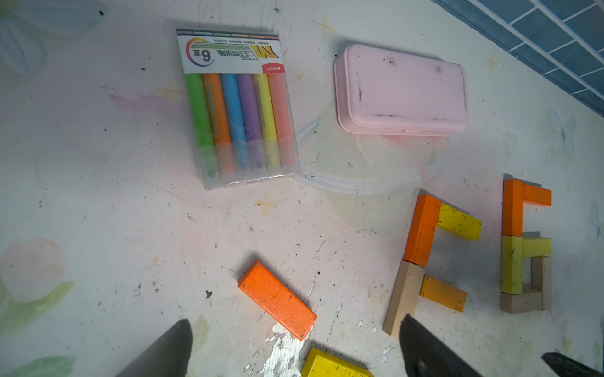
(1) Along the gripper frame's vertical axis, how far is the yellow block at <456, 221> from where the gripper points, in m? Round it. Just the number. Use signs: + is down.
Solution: 0.07
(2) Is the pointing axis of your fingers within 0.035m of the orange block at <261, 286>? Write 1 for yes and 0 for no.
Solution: 0
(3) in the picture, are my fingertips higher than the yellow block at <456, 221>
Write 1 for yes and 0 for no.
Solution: 0
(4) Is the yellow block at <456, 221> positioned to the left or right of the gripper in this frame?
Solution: right
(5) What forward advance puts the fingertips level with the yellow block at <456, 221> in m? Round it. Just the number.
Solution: 0.20
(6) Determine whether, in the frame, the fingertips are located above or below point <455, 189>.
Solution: below
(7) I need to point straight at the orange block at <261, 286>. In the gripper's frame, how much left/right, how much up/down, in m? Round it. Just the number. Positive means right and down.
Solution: -0.03, 0.08
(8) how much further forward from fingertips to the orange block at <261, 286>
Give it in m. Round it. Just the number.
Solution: 0.09
